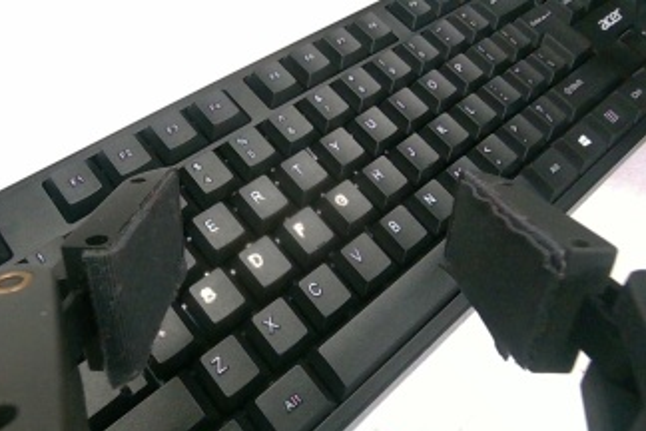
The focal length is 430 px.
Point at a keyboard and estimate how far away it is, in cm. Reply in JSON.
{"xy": [320, 146], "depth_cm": 16.2}
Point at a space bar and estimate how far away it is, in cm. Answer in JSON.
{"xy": [385, 324], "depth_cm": 13.8}
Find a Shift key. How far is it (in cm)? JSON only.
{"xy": [162, 422], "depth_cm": 11.7}
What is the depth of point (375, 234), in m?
0.153
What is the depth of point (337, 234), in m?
0.151
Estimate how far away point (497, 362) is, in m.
0.156
